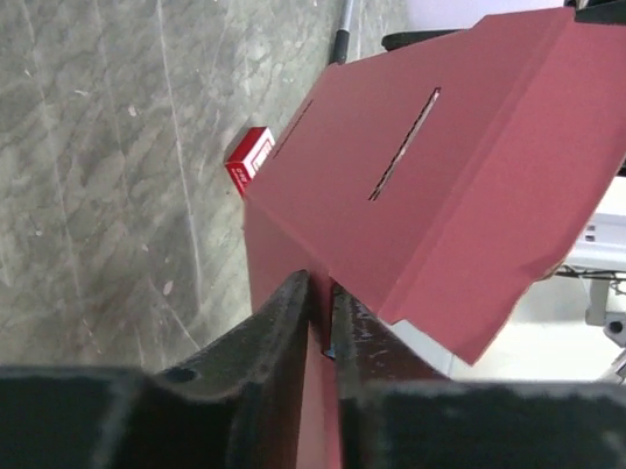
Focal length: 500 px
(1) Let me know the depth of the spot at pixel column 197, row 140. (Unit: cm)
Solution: 29.4 centimeters
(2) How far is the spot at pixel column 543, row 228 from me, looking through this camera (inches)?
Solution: 4.9 inches
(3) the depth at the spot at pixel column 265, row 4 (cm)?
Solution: 34.7 centimeters
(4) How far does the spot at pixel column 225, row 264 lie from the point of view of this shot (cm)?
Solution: 32.6 centimeters
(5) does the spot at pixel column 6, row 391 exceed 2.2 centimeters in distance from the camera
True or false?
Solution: true
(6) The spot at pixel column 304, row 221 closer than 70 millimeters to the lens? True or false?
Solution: false
